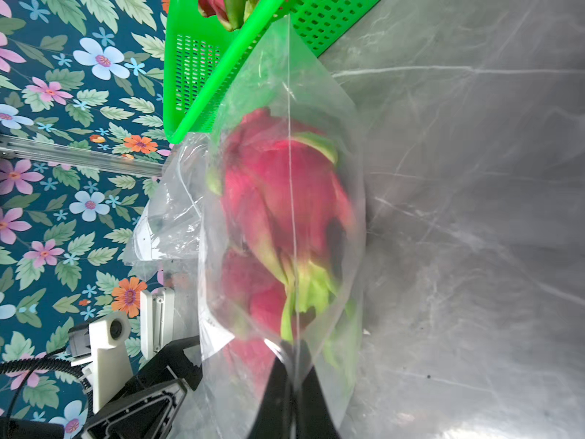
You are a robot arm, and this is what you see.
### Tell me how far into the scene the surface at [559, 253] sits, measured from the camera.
Around 12.6 cm.

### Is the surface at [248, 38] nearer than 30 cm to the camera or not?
Yes.

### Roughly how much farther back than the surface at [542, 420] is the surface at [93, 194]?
Around 57.1 cm.

